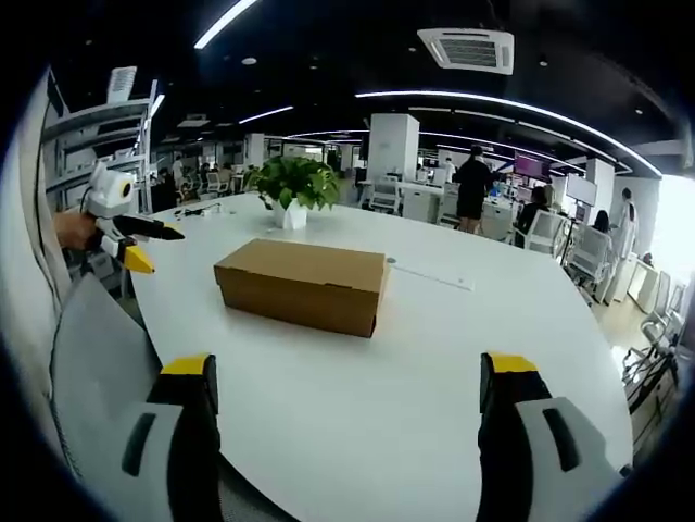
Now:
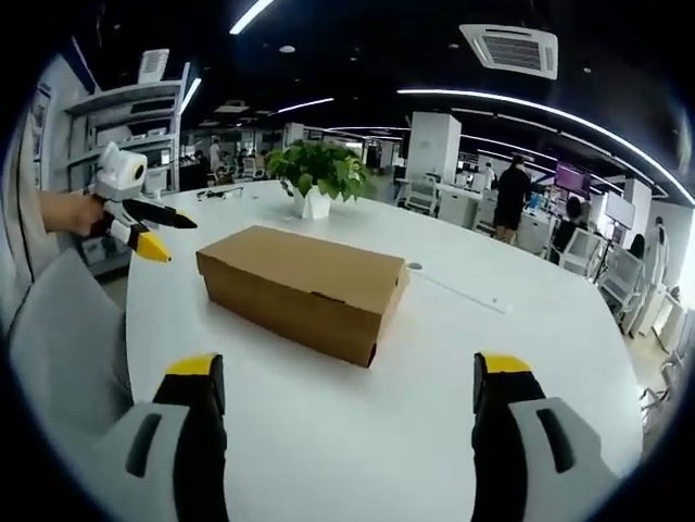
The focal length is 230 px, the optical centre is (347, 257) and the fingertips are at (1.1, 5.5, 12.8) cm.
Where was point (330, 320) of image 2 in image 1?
[337, 303]
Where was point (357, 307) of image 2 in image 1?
[362, 289]
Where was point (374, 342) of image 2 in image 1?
[374, 314]
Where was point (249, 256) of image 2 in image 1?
[262, 263]
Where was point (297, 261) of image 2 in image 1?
[304, 264]
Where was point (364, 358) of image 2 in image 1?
[366, 329]
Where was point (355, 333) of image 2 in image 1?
[358, 310]
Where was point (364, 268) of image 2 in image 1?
[357, 263]
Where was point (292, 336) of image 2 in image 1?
[302, 322]
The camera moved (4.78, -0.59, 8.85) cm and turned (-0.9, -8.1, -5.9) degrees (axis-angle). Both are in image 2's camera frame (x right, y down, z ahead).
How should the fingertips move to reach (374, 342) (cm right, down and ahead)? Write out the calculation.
Match in image 1: (374, 314)
Lens distortion: small
Corrected for the turn = (374, 314) rotated by (0.9, 8.1, 5.9) degrees = (401, 316)
Shift in x = 401 − 374 = 27 px
Pixels from centre = 401 − 347 = 54 px
Depth = (focal length × move right − pixels from centre × move ahead) / shift = (230 × 4.78 − 54 × 8.85) / 27 = (1099.4 − 477.9) / 27 = 621.5 / 27 = 23.0 cm
Right of the camera ≈ 2.8 cm
Down from the camera ≈ 9.0 cm
Offset = (right, down, depth) − fingertips = (2.8, 9.0, 23.0) − (1.1, 5.5, 12.8) = (1.7, 3.5, 10.2) cm
Between the fingers? no
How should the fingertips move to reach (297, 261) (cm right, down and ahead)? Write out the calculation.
Match in image 1: (304, 264)
Lens distortion: small
Corrected for the turn = (304, 264) rotated by (0.9, 8.1, 5.9) degrees = (337, 258)
Shift in x = 337 − 297 = 40 px
Pixels from centre = 337 − 347 = -10 px
Depth = (focal length × move right − pixels from centre × move ahead) / shift = (230 × 4.78 − (-10) × 8.85) / 40 = (1099.4 − (-88.5)) / 40 = 1187.9 / 40 = 29.7 cm
Right of the camera ≈ -6.7 cm
Down from the camera ≈ 0.6 cm
Offset = (right, down, depth) − fingertips = (-6.7, 0.6, 29.7) − (1.1, 5.5, 12.8) = (-7.8, -4.9, 16.9) cm
Between the fingers? no
